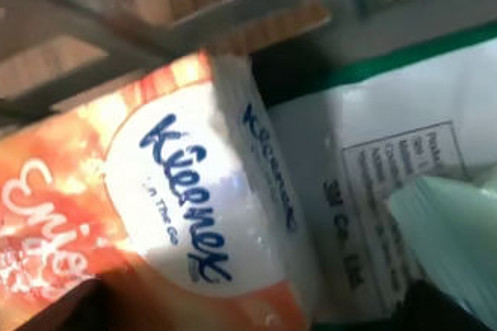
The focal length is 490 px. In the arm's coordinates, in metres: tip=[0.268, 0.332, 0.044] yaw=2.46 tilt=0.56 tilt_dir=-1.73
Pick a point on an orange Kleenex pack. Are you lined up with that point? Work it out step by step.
Orange Kleenex pack: at (133, 195)
Spot straight below the gripper: (245, 308)
Offset right in the image ≈ -0.015 m
Offset up in the image ≈ 0.023 m
Image right, in the arm's axes = (cos(yaw), sin(yaw)) = (cos(2.46), sin(2.46)) = (-0.777, 0.630)
Image up, in the arm's axes = (-sin(yaw), cos(yaw)) = (-0.630, -0.777)
Move = offset right · image right + offset up · image up = -0.015 · (-0.777, 0.630) + 0.023 · (-0.630, -0.777) = (-0.003, -0.027) m
New position = tip + move = (0.268, 0.332) + (-0.003, -0.027) = (0.265, 0.305) m
Length of the move = √((-0.003)² + (-0.027)²) = 0.027 m
Lined up (within 0.02 m)? 0.027 ≥ 0.02, so no
